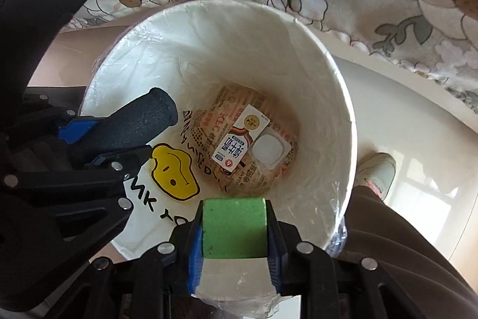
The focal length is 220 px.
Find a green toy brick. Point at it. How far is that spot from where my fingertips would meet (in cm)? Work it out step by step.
Where the fingertips would meet: at (236, 214), depth ≈ 12.9 cm
Green toy brick: at (233, 222), depth ≈ 9.7 cm
Ahead = object depth − fingertip depth = 9.7 − 12.9 = -3.2 cm
Right of the fingertips ≈ -0.1 cm
Down from the fingertips ≈ -0.5 cm
Total distance = √(ahead² + right² + down²) = √((-3.2)² + (-0.1)² + (-0.5)²) = 3.2 cm
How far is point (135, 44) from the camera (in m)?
0.16
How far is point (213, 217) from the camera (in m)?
0.10
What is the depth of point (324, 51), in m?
0.12
